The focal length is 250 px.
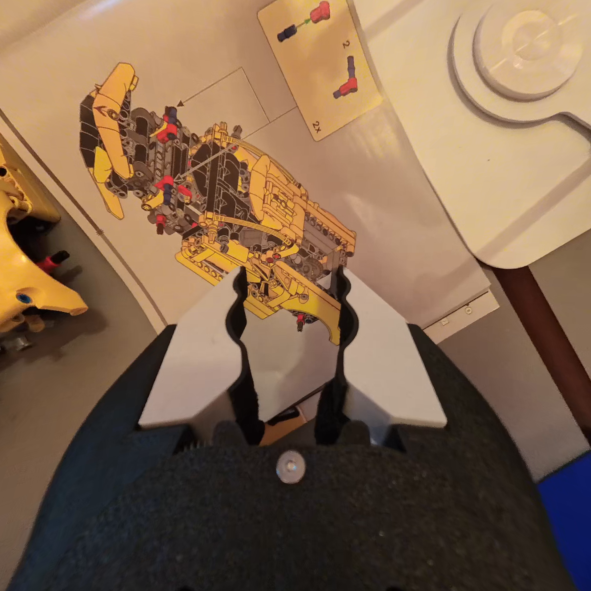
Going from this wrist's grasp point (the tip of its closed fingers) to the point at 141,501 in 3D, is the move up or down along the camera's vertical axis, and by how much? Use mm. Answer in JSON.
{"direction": "down", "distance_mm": 53}

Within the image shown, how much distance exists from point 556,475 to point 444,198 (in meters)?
0.19

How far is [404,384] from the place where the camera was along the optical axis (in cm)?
7.0

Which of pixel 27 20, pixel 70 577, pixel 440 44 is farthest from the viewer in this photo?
pixel 440 44

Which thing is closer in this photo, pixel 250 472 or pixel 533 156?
pixel 250 472

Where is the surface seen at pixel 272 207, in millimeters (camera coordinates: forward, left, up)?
(151, 14, 53)

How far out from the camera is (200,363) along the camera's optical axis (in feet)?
0.25

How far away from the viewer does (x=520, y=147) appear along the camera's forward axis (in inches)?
5.97

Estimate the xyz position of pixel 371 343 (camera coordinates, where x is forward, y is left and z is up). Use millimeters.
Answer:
(84, -26, -16)

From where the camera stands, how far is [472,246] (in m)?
0.15

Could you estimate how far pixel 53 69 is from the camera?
12.5 centimetres

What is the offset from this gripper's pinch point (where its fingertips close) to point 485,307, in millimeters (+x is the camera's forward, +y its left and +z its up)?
(4, -120, -23)

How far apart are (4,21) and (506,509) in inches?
10.23

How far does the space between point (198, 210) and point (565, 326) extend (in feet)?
0.79

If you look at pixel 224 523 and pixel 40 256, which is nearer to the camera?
pixel 224 523

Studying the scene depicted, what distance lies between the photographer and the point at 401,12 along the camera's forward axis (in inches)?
5.89

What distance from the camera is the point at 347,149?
15.2cm

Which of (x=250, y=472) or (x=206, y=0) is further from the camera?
(x=206, y=0)

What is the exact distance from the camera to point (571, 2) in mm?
145

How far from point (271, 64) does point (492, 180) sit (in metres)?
0.15

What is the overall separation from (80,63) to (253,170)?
0.10 meters

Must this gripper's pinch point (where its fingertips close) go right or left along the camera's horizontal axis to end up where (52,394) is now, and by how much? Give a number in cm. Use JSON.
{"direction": "left", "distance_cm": 14.9}

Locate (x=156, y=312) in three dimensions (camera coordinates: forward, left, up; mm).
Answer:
(152, 86, -11)

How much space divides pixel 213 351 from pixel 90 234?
12.8cm

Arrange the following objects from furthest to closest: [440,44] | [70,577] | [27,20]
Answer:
[440,44]
[27,20]
[70,577]

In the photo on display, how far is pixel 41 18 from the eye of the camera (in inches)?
4.75

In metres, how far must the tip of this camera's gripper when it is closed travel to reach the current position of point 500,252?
0.13
